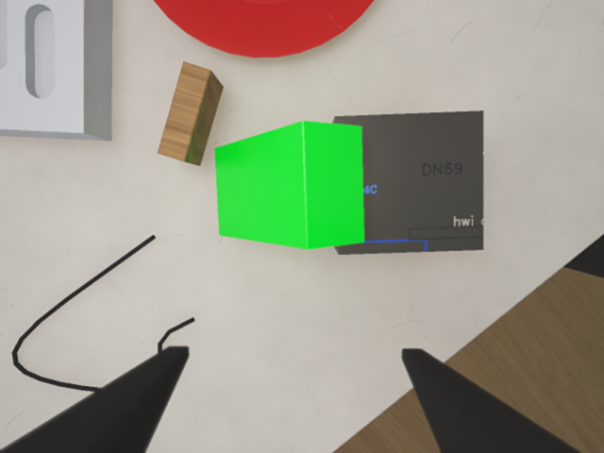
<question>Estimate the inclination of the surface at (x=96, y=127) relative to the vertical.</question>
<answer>0°.</answer>
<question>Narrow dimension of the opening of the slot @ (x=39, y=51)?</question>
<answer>2.1 centimetres.</answer>
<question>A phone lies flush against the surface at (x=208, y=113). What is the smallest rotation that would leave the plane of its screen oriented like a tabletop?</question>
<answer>90°.</answer>
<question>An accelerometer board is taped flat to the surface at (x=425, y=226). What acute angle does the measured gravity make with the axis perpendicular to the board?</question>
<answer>0°.</answer>
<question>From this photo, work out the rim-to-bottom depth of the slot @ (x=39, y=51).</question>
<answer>1.0 centimetres.</answer>
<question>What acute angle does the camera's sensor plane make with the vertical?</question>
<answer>85°.</answer>
